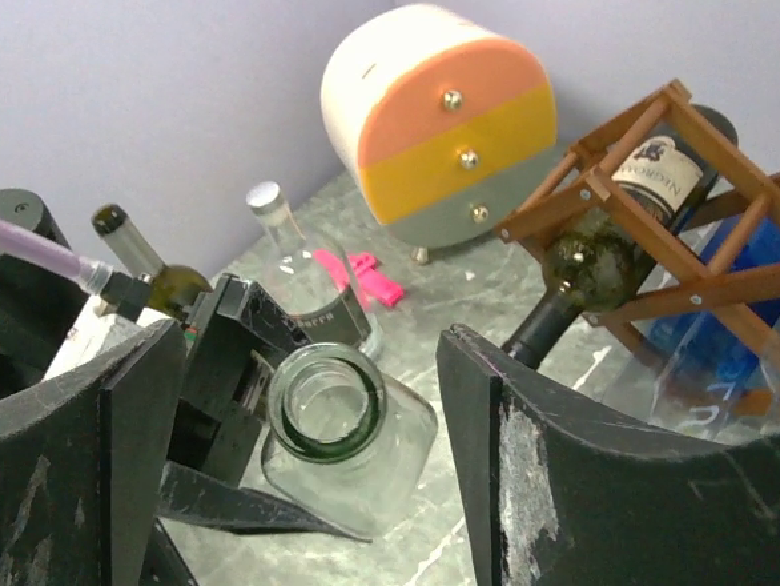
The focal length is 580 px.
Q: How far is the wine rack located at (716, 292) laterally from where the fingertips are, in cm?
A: right by 26 cm
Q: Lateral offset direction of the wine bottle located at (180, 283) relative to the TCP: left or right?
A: left
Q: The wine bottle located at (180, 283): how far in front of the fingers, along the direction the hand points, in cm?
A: about 25 cm
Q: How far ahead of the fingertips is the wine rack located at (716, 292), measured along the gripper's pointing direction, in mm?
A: about 149 mm
